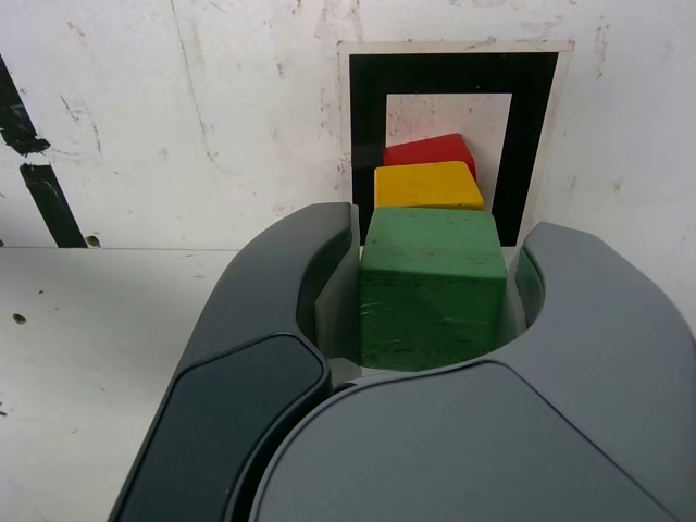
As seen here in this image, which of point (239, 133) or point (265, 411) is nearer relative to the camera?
point (265, 411)

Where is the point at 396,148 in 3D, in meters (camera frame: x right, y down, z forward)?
(0.027, -0.059, 0.220)

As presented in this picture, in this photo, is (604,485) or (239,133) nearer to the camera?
(604,485)

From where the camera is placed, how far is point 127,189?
0.806ft

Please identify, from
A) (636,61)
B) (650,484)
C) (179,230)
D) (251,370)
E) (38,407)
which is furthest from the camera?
(38,407)

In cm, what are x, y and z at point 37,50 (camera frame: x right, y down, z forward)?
(-15.0, -10.3, 20.5)

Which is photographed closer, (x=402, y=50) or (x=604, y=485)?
(x=604, y=485)

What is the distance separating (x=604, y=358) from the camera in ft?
0.209

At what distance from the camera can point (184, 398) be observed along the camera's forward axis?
2.66 inches

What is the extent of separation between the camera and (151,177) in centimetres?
24.1

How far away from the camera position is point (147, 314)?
0.987 ft

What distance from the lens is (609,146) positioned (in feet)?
0.714

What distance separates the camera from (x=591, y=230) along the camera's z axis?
0.799 ft

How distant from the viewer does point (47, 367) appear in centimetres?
33.8

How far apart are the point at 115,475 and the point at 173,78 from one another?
1.325 feet

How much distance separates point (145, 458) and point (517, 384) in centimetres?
5.5

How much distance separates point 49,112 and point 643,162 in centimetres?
31.4

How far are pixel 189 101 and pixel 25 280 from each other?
0.182 m

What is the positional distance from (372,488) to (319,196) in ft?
0.665

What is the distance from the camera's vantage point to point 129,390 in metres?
0.349

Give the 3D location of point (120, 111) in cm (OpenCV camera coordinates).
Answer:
(-11.7, -7.9, 22.0)

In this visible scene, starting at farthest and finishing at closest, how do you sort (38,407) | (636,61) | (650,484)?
(38,407)
(636,61)
(650,484)
